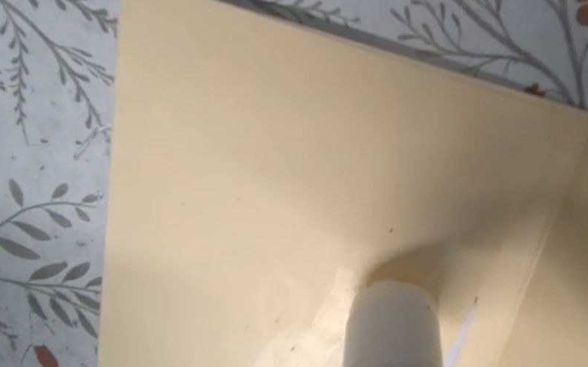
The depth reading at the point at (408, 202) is 12 cm.
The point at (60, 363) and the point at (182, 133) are 8 cm apart.
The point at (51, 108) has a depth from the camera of 14 cm.
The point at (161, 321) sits 15 cm from the camera.
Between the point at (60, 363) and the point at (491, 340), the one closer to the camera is the point at (491, 340).
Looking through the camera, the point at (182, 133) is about 13 cm away.
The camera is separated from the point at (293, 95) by 12 cm.
